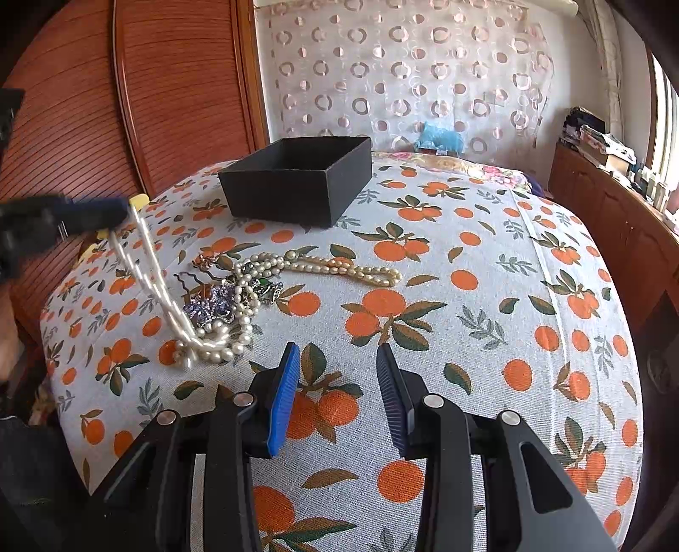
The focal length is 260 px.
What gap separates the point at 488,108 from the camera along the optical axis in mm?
1369

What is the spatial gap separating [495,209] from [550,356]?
18.7 cm

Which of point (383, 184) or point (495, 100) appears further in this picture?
point (495, 100)

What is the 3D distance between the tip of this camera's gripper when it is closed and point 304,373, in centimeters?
2.4

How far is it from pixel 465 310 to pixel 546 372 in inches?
2.77

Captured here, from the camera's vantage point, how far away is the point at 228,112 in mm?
1022

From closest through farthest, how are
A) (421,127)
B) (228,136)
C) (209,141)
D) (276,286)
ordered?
1. (276,286)
2. (209,141)
3. (228,136)
4. (421,127)

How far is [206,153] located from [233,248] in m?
1.089

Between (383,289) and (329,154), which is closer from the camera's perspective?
(383,289)

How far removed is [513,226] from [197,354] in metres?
0.301

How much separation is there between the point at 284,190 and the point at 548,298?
0.790 feet

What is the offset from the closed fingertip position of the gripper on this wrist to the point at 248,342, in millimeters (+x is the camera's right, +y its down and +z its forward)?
(-56, -2, 22)

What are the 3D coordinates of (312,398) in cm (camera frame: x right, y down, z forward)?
(-1.3, 5.8, 12.5)

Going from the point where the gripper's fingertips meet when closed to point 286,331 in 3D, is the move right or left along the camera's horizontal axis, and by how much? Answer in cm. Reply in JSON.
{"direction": "left", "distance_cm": 3.3}

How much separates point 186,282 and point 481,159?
7.084 ft

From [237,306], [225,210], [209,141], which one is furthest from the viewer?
[209,141]

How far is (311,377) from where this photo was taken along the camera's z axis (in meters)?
0.134

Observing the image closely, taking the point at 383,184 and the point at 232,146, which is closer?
the point at 383,184

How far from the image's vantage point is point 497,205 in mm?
252

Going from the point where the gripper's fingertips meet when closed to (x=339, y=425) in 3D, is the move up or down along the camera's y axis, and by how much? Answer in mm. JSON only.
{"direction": "down", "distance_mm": 31}

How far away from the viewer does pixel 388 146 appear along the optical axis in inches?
74.82

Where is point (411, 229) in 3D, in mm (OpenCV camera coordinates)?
(65, -50, 224)

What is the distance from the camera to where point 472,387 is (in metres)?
0.119

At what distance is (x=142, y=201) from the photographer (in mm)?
575

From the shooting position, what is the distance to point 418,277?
18.1cm

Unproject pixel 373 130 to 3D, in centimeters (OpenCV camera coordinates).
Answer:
(28.7, -126.8, 184.1)

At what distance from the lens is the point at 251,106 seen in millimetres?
1133
